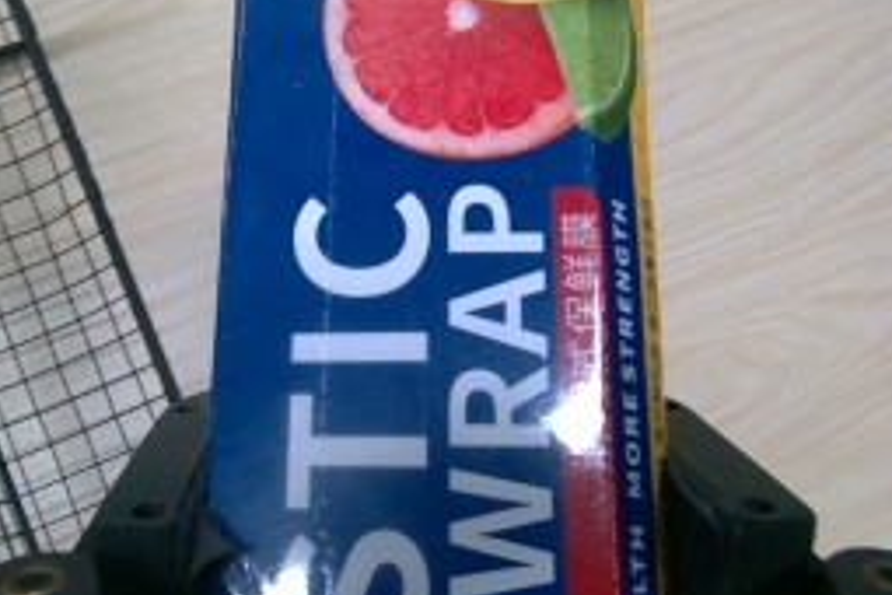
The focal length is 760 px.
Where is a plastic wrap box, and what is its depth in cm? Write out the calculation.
Pixel: (435, 432)
Opposite edges: (215, 395), (659, 395)
Apparent size = 659 − 215 = 444 px
Physical size ≈ 4.7 cm
Depth = focal length × physical size / apparent size = 760 × 4.7 / 444 = 8.0 cm
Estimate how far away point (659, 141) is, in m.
0.353
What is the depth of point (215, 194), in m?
0.321
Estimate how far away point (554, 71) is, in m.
0.086
